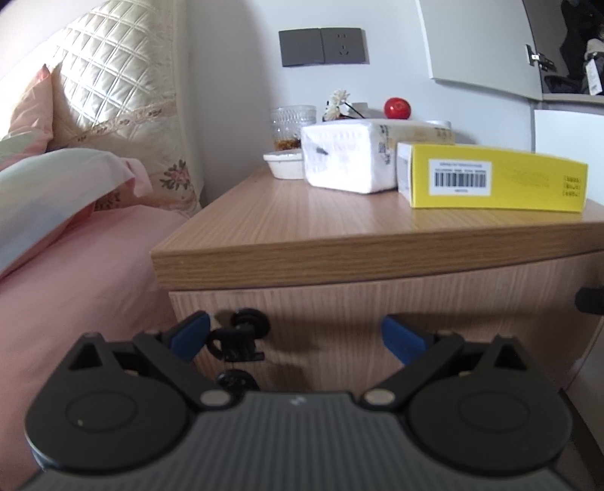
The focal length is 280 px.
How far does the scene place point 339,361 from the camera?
170mm

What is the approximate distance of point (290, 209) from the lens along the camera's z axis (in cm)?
18.6

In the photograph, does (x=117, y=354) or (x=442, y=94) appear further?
(x=442, y=94)

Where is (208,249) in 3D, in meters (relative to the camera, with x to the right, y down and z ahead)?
(-0.047, -0.001, 0.139)

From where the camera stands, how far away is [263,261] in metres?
0.139

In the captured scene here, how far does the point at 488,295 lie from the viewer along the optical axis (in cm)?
14.7

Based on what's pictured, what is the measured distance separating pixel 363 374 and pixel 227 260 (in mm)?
118

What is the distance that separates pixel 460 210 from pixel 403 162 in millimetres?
51

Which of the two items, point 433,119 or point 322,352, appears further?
point 433,119

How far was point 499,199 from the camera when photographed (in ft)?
0.488

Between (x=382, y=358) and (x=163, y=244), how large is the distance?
15.4 cm

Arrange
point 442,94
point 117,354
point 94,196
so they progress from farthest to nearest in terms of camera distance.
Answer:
point 442,94, point 94,196, point 117,354

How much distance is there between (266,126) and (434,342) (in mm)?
540

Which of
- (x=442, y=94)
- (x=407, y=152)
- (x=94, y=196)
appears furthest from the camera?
(x=442, y=94)

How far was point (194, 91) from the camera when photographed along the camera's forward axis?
19.38 inches

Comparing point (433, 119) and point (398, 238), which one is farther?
point (433, 119)

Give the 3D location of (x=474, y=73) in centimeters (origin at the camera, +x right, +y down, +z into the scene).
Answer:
(39.7, -40.2, 44.5)

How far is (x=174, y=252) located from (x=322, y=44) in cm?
54.3

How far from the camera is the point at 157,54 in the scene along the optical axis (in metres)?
0.361

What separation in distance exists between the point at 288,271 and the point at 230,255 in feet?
0.100

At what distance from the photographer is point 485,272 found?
0.141 metres

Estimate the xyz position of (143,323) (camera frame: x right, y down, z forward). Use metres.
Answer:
(-0.160, 0.074, 0.246)

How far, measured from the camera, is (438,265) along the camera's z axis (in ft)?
0.449
